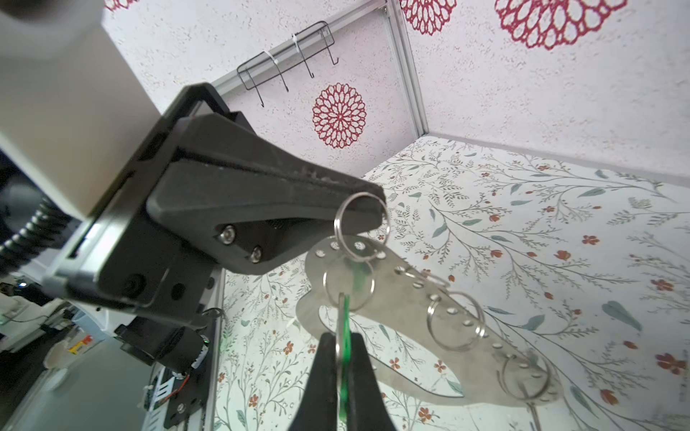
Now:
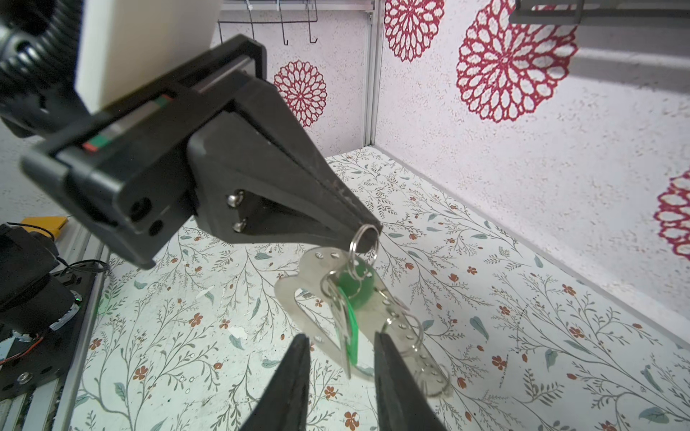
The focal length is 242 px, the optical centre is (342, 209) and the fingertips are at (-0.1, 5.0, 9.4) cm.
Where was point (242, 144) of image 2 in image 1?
[192, 184]
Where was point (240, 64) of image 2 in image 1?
[193, 112]
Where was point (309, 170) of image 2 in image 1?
[272, 172]
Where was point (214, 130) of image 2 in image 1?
[163, 186]
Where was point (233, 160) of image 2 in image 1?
[188, 203]
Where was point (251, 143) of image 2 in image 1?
[201, 178]
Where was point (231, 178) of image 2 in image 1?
[200, 220]
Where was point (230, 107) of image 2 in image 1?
[178, 156]
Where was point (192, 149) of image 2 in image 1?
[151, 213]
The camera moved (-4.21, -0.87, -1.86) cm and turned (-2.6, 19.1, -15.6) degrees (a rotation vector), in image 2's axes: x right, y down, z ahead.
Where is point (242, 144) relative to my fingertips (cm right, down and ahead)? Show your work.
Same point in image 1: (192, 184)
Lens distortion: small
Without the rotation = (192, 184) rotated by (2.6, -19.1, 15.6) degrees = (63, 96)
Parallax in x = 63 − 242 = -179 px
Pixels from centre = 63 − 342 = -279 px
Depth = (focal length × move right − pixels from centre × move ahead) ÷ parallax = (242 × (-4.21) − (-279) × (-1.86)) ÷ (-179) = (-1018.82 − 518.94) ÷ (-179) = -1537.76 ÷ (-179) = 8.6 cm
Right of the camera = (x − centre x) × depth ÷ focal length = (242 − 342) × 8.6 ÷ 242 = -3.6 cm
Down from the camera = (y − centre y) × depth ÷ focal length = (144 − 209) × 8.6 ÷ 242 = -2.3 cm
Offset = (right, down, depth) − fingertips = (-3.6, -2.3, 8.6) − (-0.1, 5.0, 9.4) = (-3.5, -7.3, -0.8) cm
Would the fingertips close on that exact spot? no
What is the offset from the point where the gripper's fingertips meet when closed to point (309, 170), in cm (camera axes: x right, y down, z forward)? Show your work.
Same point in image 1: (272, 172)
Lens distortion: small
Without the rotation = (272, 172) rotated by (2.6, -19.1, 15.6) degrees = (189, 121)
Parallax in x = 189 − 309 = -120 px
Pixels from centre = 189 − 342 = -153 px
Depth = (focal length × move right − pixels from centre × move ahead) ÷ parallax = (242 × (-4.21) − (-153) × (-1.86)) ÷ (-120) = (-1018.82 − 284.58) ÷ (-120) = -1303.4 ÷ (-120) = 10.9 cm
Right of the camera = (x − centre x) × depth ÷ focal length = (309 − 342) × 10.9 ÷ 242 = -1.5 cm
Down from the camera = (y − centre y) × depth ÷ focal length = (170 − 209) × 10.9 ÷ 242 = -1.8 cm
Offset = (right, down, depth) − fingertips = (-1.5, -1.8, 10.9) − (-0.1, 5.0, 9.4) = (-1.4, -6.8, 1.5) cm
Would the fingertips close on that exact spot? no
